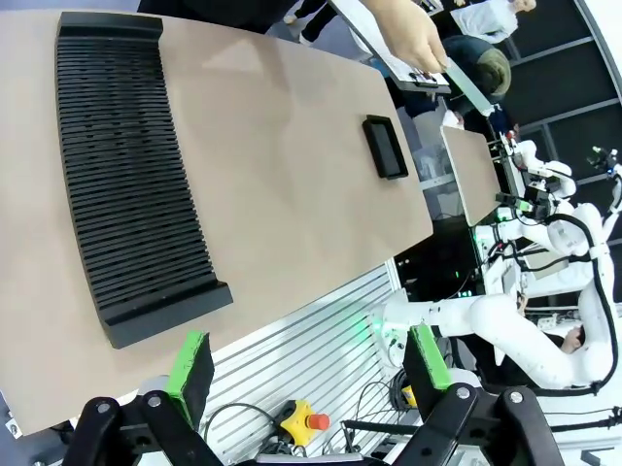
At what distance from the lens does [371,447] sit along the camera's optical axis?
0.94 metres

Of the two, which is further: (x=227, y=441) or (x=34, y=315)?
(x=227, y=441)

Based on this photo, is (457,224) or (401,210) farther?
(457,224)

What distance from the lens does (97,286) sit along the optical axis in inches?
14.61

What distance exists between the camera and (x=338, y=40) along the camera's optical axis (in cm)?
251.1

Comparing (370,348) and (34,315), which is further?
(370,348)

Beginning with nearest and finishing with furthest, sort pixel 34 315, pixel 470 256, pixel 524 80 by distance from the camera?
pixel 34 315 < pixel 470 256 < pixel 524 80

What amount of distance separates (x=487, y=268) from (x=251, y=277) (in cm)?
185.7

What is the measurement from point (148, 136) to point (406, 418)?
3.762ft

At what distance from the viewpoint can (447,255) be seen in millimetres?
2161

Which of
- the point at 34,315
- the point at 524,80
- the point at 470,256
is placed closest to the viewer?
the point at 34,315

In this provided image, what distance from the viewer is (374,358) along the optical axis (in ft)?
3.34

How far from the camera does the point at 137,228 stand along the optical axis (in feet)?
1.39

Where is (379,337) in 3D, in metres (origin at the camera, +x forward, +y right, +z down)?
(1.035, 0.211, 0.302)

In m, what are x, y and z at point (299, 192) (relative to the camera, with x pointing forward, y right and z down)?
(0.700, -0.021, -0.091)

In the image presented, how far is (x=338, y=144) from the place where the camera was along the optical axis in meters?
0.84

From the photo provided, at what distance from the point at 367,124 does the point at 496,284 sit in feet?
5.46

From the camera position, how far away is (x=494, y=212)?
245.3cm

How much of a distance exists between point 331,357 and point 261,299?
0.40 metres

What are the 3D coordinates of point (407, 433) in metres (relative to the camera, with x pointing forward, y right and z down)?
(0.673, 0.213, 0.429)

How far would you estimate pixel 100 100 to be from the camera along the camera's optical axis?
16.03 inches

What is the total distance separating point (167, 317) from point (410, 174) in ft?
2.99

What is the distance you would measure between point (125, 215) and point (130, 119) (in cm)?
14.2
